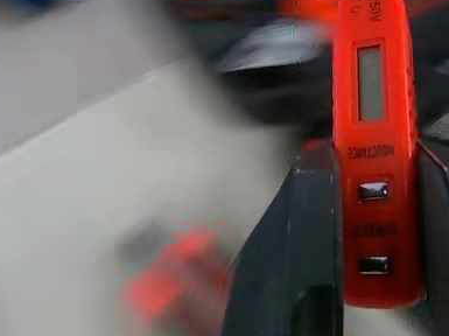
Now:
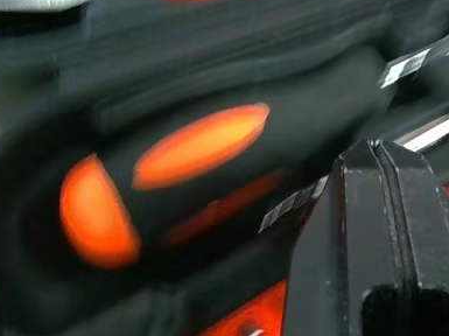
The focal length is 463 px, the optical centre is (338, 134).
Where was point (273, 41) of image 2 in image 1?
hidden
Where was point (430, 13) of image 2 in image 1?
out of view
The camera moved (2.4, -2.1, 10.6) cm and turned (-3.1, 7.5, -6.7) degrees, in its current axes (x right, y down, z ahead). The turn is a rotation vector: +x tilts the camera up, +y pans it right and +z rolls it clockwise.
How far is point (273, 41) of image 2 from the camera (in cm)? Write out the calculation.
Same point in image 1: hidden, so can't triangulate
Estimated depth ≈ 12.4 cm
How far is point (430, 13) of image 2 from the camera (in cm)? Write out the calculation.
Same point in image 1: out of view, so can't triangulate
Estimated depth ≈ 15.1 cm
